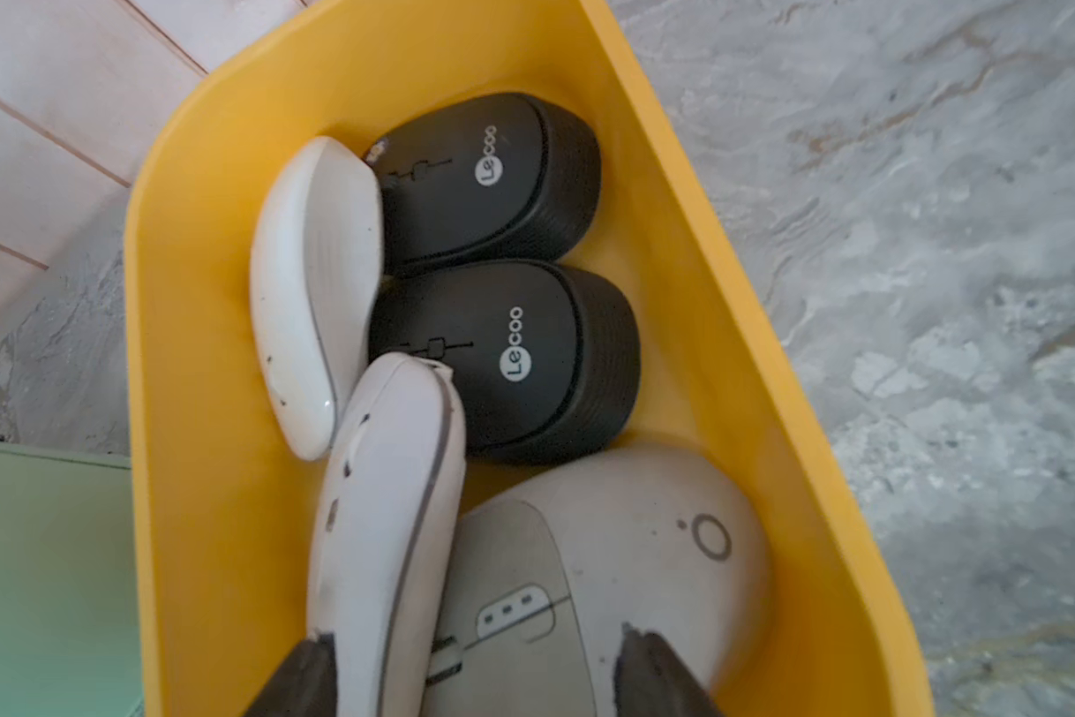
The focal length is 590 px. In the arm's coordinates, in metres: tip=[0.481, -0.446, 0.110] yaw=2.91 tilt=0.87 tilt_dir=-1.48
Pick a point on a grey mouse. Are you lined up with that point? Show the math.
Grey mouse: pixel (636, 569)
Going straight down, the gripper lands at: (544, 626)
Offset right in the picture ≈ 0.020 m
Offset up in the picture ≈ 0.011 m
Picture right, in the arm's axes = (cos(yaw), sin(yaw)) = (cos(2.91), sin(2.91)) = (-0.973, 0.230)
Picture up, in the arm's axes = (-sin(yaw), cos(yaw)) = (-0.230, -0.973)
Move = offset right × picture right + offset up × picture up = 0.020 × (-0.973, 0.230) + 0.011 × (-0.230, -0.973) = (-0.022, -0.006) m
Target = tip + move = (0.481, -0.446) + (-0.022, -0.006) = (0.459, -0.452) m
Length of the move = √((-0.022)² + (-0.006)²) = 0.023 m
Lined up (within 0.02 m)? 0.023 ≥ 0.02, so no
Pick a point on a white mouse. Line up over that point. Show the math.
White mouse: pixel (388, 557)
Going straight down, the gripper lands at: (544, 626)
Offset right in the picture ≈ -0.028 m
Offset up in the picture ≈ 0.013 m
Picture right, in the arm's axes = (cos(yaw), sin(yaw)) = (cos(2.91), sin(2.91)) = (-0.973, 0.230)
Picture up, in the arm's axes = (-sin(yaw), cos(yaw)) = (-0.230, -0.973)
Move = offset right × picture right + offset up × picture up = -0.028 × (-0.973, 0.230) + 0.013 × (-0.230, -0.973) = (0.024, -0.019) m
Target = tip + move = (0.481, -0.446) + (0.024, -0.019) = (0.505, -0.465) m
Length of the move = √(0.024² + (-0.019)²) = 0.031 m
Lined up before moving (within 0.02 m)? 0.031 ≥ 0.02, so no
